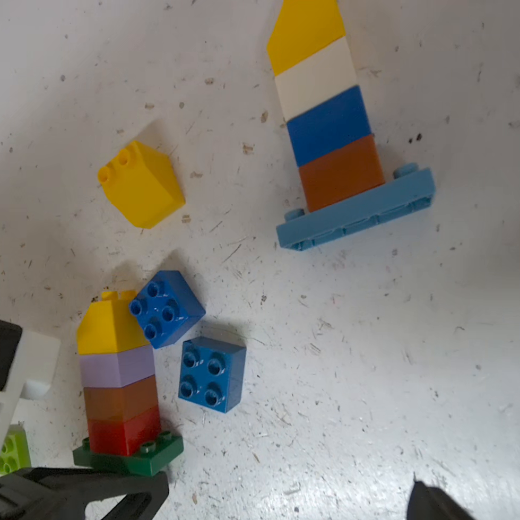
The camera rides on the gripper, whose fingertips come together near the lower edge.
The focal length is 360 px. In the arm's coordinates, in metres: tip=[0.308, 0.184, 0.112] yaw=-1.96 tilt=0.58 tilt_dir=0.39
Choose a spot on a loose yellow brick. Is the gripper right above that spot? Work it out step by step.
Loose yellow brick: pixel (143, 185)
Spot straight below the gripper: (323, 402)
Gap right in the picture ≈ -0.097 m
Gap up in the picture ≈ 0.109 m
Picture right, in the arm's axes = (cos(yaw), sin(yaw)) = (cos(-1.96), sin(-1.96)) = (-0.379, -0.925)
Picture up, in the arm's axes = (-sin(yaw), cos(yaw)) = (0.925, -0.379)
Move = gap right × picture right + gap up × picture up = -0.097 × (-0.379, -0.925) + 0.109 × (0.925, -0.379) = (0.138, 0.048) m
Goal = tip + move = (0.308, 0.184) + (0.138, 0.048) = (0.446, 0.232) m
Length of the move = √(0.138² + 0.048²) = 0.146 m
Lined up (within 0.02 m)? 0.146 ≥ 0.02, so no
